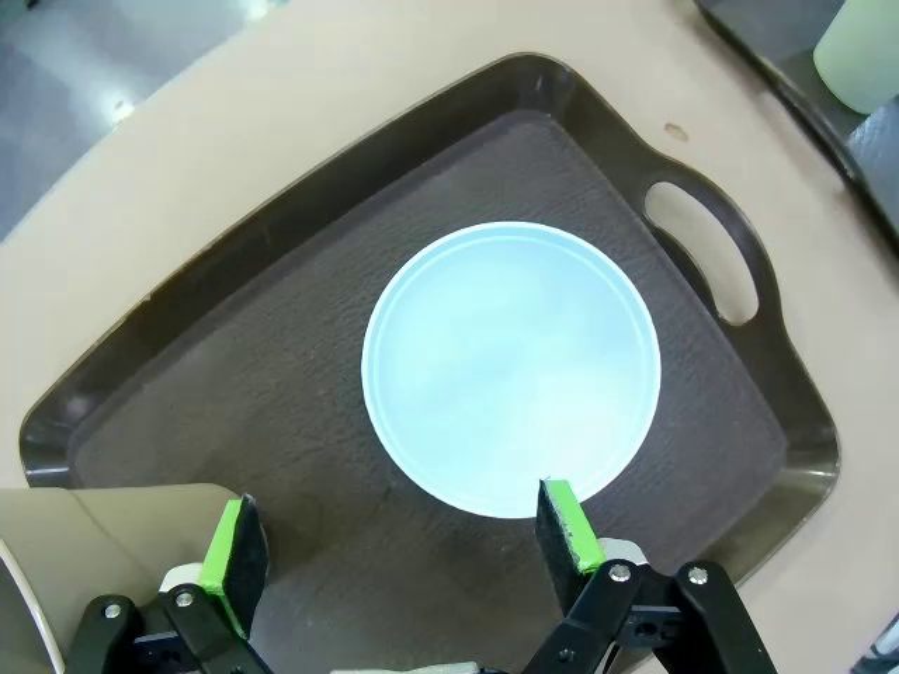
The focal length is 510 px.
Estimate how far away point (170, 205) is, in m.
0.27
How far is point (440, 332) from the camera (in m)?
0.19
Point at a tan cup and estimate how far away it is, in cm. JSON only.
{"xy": [84, 549], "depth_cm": 10.3}
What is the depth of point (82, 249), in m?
0.27
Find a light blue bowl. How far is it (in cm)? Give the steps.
Position in the image: (509, 365)
Opposite edges: (370, 415), (652, 321)
Size in the image = sqrt((652 - 370)^2 + (415 - 321)^2) = 297 px
Real size ≈ 11.3 cm
Distance from the camera = focal length * real size / size in the image = 510 * 11.3 / 297 = 19.4 cm
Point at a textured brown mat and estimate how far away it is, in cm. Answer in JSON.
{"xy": [268, 381], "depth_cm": 24.4}
